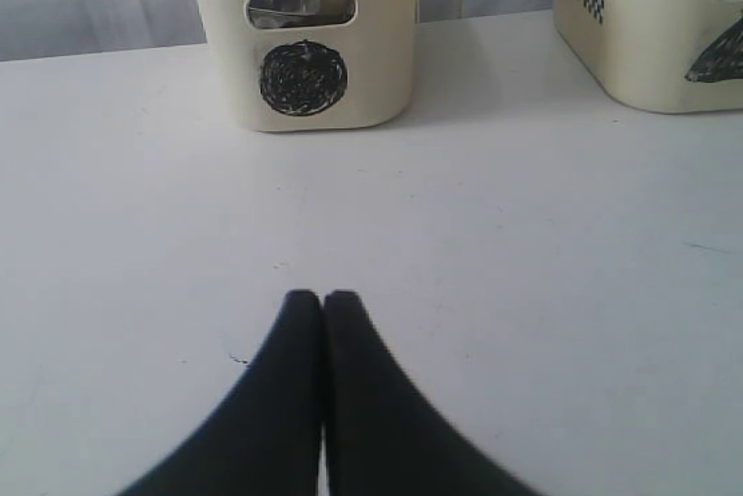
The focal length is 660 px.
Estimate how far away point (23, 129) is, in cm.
58.5
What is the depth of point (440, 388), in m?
0.31
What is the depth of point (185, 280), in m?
0.39
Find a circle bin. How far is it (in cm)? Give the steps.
Position in the image: (309, 20)
Opposite edges: (200, 13), (416, 1)
Apparent span = sqrt((416 - 200)**2 + (13 - 1)**2) = 216 px
Physical span ~ 15.7 cm
Distance = focal length * physical span / apparent span = 660 * 15.7 / 216 = 48.0 cm
